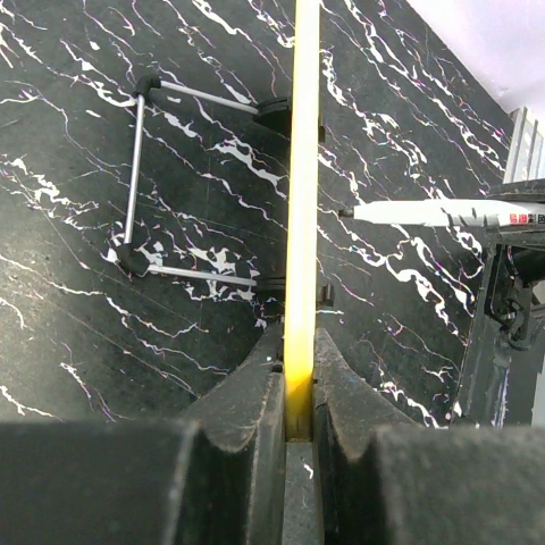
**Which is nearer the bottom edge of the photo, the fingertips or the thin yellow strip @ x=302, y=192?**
the fingertips

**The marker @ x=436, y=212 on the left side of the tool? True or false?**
false

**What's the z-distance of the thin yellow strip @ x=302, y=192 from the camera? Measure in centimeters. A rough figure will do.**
12

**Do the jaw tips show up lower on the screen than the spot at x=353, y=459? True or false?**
false

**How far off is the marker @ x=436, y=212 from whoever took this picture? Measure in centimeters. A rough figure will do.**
18

